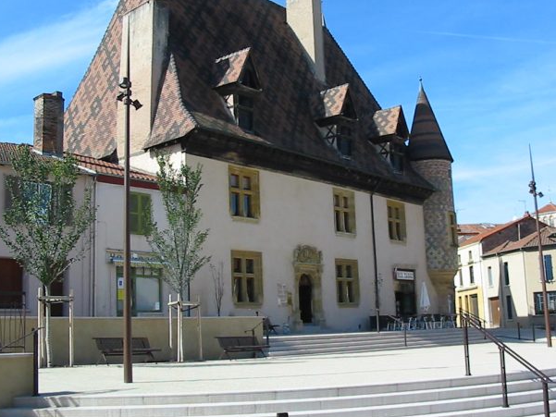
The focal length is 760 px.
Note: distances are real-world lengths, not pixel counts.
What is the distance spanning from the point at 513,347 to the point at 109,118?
17.7m

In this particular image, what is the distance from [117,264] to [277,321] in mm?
7714

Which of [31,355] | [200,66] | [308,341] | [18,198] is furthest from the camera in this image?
[200,66]

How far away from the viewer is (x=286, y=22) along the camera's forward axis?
39.7 m

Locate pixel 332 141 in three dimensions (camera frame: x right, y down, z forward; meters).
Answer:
(2.52, -3.12, 35.21)

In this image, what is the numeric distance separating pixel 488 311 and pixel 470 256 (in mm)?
5095

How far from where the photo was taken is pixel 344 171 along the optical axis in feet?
114

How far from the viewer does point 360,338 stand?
2755 centimetres

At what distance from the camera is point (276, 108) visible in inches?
1301

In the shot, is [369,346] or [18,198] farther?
[369,346]

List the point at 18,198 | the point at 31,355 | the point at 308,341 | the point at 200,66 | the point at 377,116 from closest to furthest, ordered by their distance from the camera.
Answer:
the point at 31,355, the point at 18,198, the point at 308,341, the point at 200,66, the point at 377,116

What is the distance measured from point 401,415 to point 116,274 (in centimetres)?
1514

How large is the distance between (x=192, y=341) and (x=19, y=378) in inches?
398

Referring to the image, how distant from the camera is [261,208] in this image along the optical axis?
30198 millimetres

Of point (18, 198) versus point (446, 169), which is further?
point (446, 169)

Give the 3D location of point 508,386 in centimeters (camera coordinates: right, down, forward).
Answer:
(386, 299, 1272)

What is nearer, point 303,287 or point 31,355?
point 31,355

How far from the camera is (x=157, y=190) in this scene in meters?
26.2

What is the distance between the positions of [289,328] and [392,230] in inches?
397

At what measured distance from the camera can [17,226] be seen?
772 inches

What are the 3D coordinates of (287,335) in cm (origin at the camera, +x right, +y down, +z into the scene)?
(34, 462, 2796)

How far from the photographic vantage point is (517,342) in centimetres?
2941

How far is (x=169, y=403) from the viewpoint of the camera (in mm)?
11406
